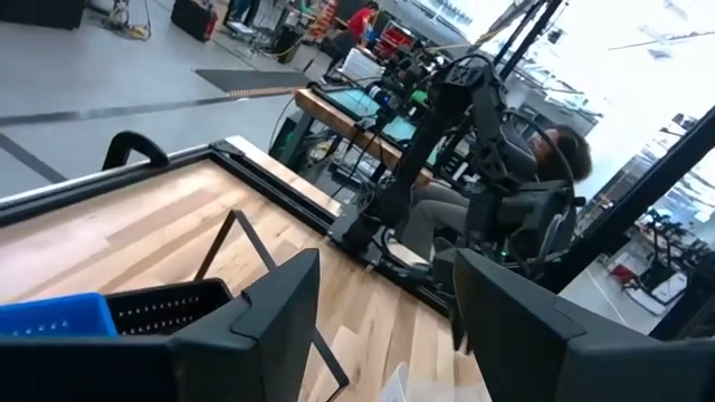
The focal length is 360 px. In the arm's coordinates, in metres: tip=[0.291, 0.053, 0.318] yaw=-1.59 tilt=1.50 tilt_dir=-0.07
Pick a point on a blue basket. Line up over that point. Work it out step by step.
Blue basket: pixel (70, 316)
Where the gripper would land: below the image
Offset right in the image ≈ -0.133 m
Offset up in the image ≈ 0.121 m
Image right, in the arm's axes = (cos(yaw), sin(yaw)) = (cos(-1.59), sin(-1.59)) = (-0.019, -1.000)
Image up, in the arm's axes = (-sin(yaw), cos(yaw)) = (1.000, -0.019)
Move = offset right × image right + offset up × image up = -0.133 × (-0.019, -1.000) + 0.121 × (1.000, -0.019) = (0.124, 0.131) m
Goal = tip + move = (0.291, 0.053) + (0.124, 0.131) = (0.415, 0.184) m
Length of the move = √(0.124² + 0.131²) = 0.180 m
Lined up already (within 0.02 m)? 0.180 ≥ 0.02, so no
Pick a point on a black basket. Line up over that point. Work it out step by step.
Black basket: pixel (152, 310)
Where the gripper would land: below the image
Offset right in the image ≈ -0.089 m
Offset up in the image ≈ 0.162 m
Image right, in the arm's axes = (cos(yaw), sin(yaw)) = (cos(-1.59), sin(-1.59)) = (-0.019, -1.000)
Image up, in the arm's axes = (-sin(yaw), cos(yaw)) = (1.000, -0.019)
Move = offset right × image right + offset up × image up = -0.089 × (-0.019, -1.000) + 0.162 × (1.000, -0.019) = (0.164, 0.086) m
Goal = tip + move = (0.291, 0.053) + (0.164, 0.086) = (0.455, 0.139) m
Length of the move = √(0.164² + 0.086²) = 0.185 m
Lined up already (within 0.02 m)? 0.185 ≥ 0.02, so no
